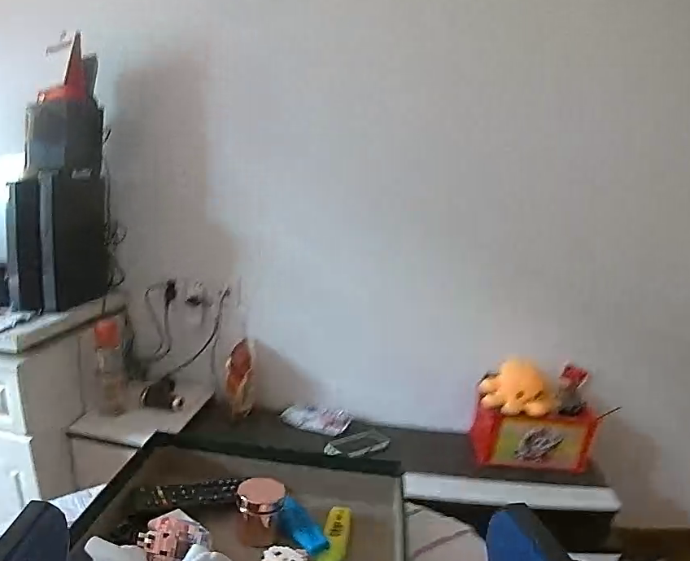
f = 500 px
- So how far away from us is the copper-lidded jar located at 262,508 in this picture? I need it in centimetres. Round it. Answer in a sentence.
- In this image, the depth of the copper-lidded jar located at 262,508 is roughly 41 cm.
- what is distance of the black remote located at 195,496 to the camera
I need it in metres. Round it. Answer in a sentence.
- Relative to the camera, the black remote located at 195,496 sits at a depth of 0.44 m.
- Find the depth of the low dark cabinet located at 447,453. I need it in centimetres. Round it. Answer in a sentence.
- The camera is separated from the low dark cabinet located at 447,453 by 128 cm.
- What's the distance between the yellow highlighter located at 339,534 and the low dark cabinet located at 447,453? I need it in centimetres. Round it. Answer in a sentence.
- As the crow flies, the yellow highlighter located at 339,534 to the low dark cabinet located at 447,453 is 92 cm.
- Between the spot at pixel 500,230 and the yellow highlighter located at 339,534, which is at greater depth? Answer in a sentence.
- Of the two, the spot at pixel 500,230 and the yellow highlighter located at 339,534, the farther is the spot at pixel 500,230.
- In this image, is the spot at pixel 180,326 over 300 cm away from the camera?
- No.
